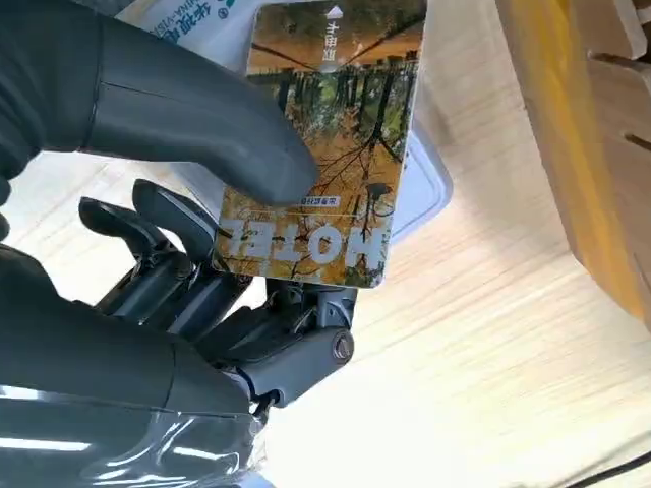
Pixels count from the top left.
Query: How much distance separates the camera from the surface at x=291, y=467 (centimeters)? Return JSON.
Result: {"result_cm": 30.2}
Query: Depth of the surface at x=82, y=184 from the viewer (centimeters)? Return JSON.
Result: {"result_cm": 19.2}
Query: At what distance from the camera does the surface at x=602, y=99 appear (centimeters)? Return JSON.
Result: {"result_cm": 13.3}
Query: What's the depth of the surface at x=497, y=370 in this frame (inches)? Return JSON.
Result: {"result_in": 11.0}
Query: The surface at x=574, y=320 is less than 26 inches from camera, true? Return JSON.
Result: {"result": true}
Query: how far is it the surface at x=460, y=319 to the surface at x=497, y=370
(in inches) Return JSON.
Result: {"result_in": 2.2}
